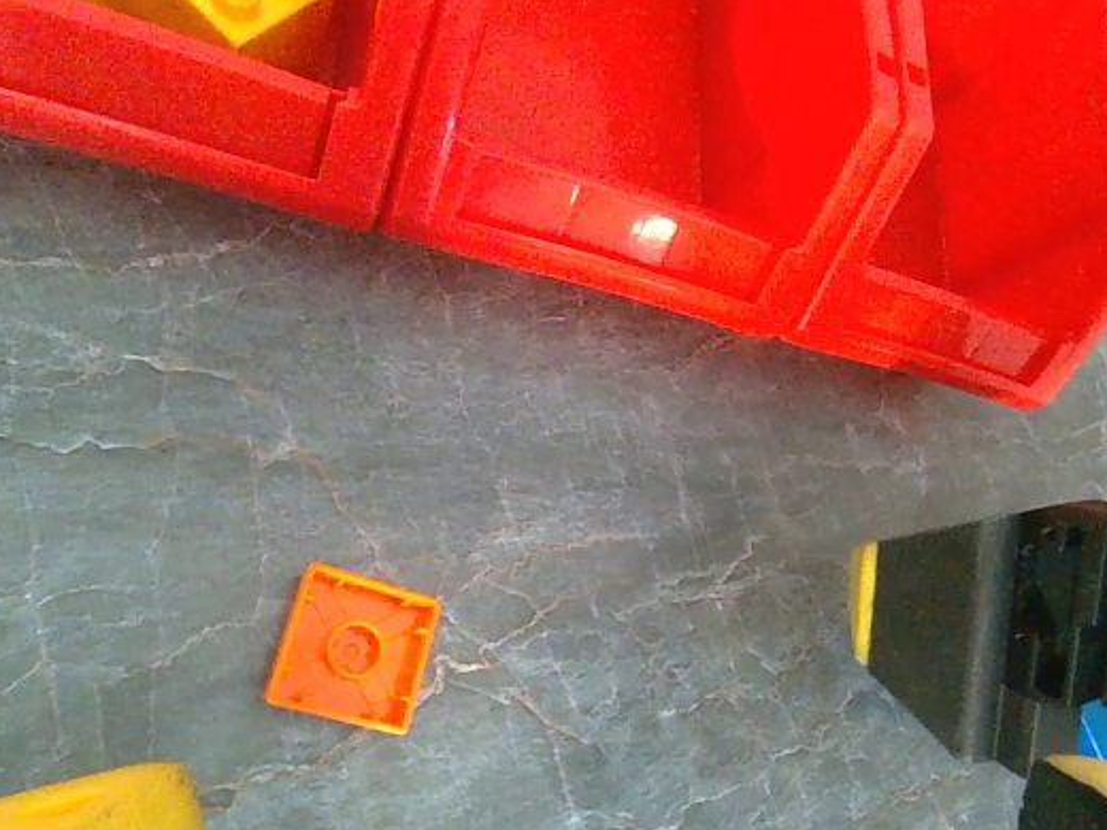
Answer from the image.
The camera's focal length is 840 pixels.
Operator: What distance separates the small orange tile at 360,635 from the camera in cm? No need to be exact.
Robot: 19
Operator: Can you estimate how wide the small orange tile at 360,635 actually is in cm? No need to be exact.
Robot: 3
